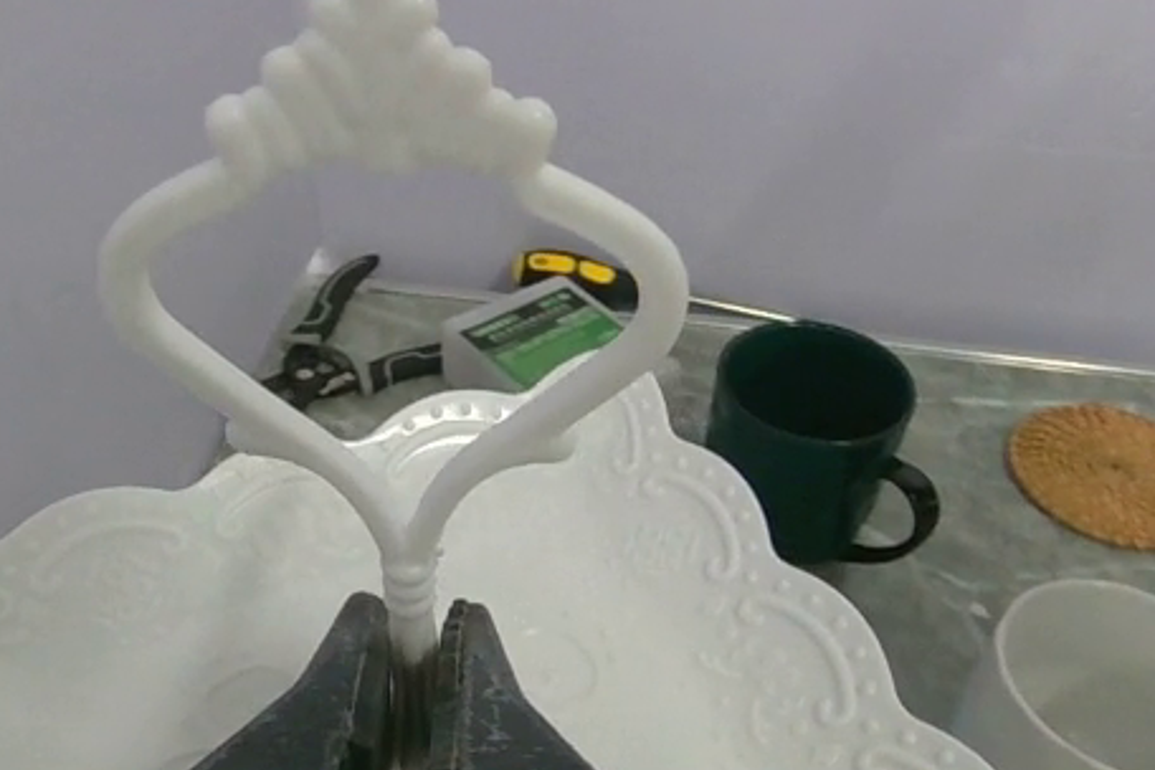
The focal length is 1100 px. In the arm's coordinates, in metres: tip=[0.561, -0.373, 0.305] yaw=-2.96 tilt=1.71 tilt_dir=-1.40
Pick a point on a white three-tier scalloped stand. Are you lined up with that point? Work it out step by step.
White three-tier scalloped stand: pixel (62, 654)
Spot straight below the gripper: (428, 618)
Gap right in the image ≈ -0.061 m
Gap up in the image ≈ 0.012 m (as if seen from straight overhead; perspective puts the point's pixel below the landing spot)
Image right, in the arm's axes = (cos(yaw), sin(yaw)) = (cos(-2.96), sin(-2.96)) = (-0.984, -0.181)
Image up, in the arm's axes = (-sin(yaw), cos(yaw)) = (0.181, -0.984)
Move = gap right × image right + gap up × image up = -0.061 × (-0.984, -0.181) + 0.012 × (0.181, -0.984) = (0.062, -0.001) m
New position = tip + move = (0.561, -0.373) + (0.062, -0.001) = (0.623, -0.374) m
Distance to move = √(0.062² + (-0.001)²) = 0.062 m
Lined up (within 0.02 m)? 0.062 ≥ 0.02, so no
